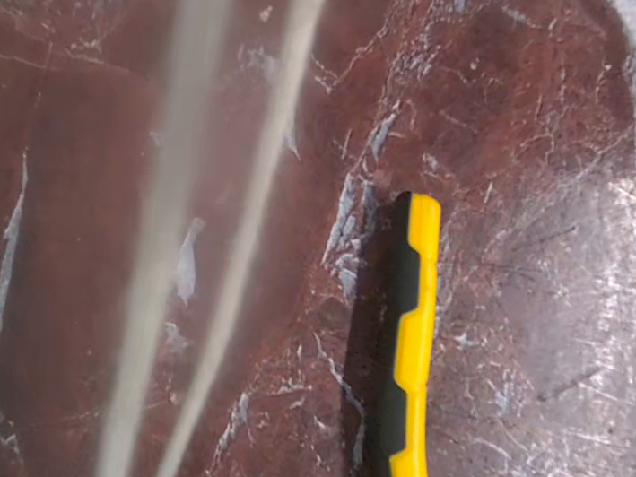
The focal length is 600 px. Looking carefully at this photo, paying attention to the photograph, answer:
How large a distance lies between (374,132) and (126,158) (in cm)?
8.2

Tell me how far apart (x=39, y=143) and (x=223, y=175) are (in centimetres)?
6.6

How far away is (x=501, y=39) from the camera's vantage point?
218mm

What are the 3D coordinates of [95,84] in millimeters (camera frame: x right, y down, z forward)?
(-77, -51, 199)

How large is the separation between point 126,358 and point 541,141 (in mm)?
145

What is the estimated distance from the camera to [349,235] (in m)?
0.205

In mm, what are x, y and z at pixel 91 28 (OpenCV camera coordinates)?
(-80, -71, 200)

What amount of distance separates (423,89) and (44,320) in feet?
0.471

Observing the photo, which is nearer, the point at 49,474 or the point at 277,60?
the point at 49,474

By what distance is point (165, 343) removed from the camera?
0.634 feet

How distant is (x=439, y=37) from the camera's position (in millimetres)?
216

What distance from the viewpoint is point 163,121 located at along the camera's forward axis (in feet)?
0.658

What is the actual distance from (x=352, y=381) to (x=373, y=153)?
0.221 ft

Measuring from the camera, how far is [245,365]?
0.644 feet

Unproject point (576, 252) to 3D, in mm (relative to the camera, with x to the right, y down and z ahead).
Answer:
(71, 3, 214)

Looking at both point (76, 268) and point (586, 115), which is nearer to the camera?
point (76, 268)

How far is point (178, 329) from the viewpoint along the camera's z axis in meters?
0.194

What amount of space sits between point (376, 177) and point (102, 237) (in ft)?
0.298

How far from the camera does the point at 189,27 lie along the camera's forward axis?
205 mm

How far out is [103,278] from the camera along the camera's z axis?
0.192 m

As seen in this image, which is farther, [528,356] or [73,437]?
[528,356]
